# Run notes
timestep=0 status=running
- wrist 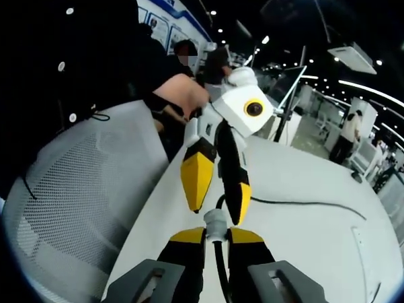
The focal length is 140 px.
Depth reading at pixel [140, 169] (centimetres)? 30.3 cm
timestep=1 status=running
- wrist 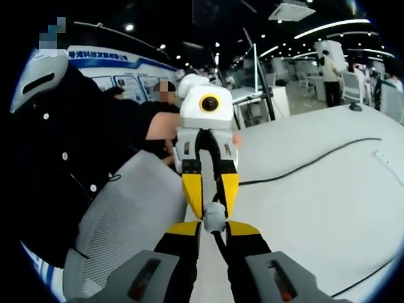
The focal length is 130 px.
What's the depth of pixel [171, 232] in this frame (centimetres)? 8.5 cm
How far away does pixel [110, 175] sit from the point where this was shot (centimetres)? 25.7 cm
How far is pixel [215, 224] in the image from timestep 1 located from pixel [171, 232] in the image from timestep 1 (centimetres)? 3.8 cm
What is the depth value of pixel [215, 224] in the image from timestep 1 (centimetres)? 10.5 cm
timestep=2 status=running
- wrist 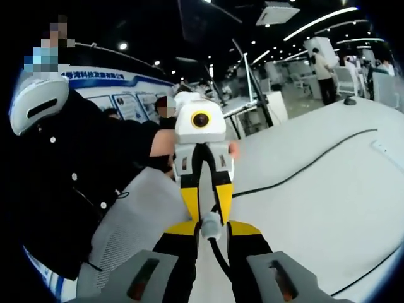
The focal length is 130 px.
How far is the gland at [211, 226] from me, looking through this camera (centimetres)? 12.2 cm
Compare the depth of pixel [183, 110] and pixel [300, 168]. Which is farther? Pixel [300, 168]
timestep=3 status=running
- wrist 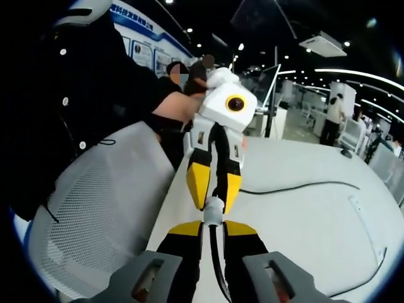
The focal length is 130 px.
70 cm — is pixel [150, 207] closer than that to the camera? Yes
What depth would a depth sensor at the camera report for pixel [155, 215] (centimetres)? 28.2 cm
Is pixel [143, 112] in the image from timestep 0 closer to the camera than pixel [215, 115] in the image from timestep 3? No
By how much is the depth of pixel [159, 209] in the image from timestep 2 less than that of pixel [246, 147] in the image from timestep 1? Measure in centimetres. 14.1 cm
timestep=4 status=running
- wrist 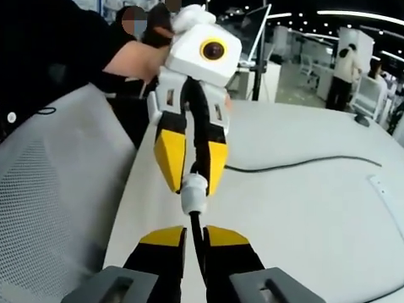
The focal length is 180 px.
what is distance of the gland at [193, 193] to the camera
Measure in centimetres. 13.0 cm
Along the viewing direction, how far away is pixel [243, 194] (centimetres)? 29.5 cm
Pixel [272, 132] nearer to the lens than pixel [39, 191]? No
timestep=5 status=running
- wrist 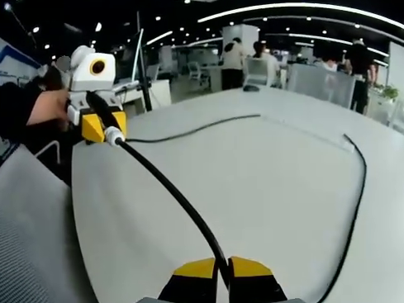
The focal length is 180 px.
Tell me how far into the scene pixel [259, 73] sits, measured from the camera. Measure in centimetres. 251.0 cm
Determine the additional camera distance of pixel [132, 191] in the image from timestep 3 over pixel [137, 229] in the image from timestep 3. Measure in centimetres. 3.6 cm
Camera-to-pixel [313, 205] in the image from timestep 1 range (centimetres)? 18.2 cm
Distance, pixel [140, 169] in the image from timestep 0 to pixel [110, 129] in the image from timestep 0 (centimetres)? 11.5 cm
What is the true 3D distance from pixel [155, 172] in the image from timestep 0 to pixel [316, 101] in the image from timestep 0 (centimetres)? 558.6 cm
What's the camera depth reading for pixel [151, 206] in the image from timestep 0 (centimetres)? 24.6 cm
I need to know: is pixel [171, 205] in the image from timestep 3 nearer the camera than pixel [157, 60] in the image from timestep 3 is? Yes
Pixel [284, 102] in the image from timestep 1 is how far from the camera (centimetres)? 160.6 cm
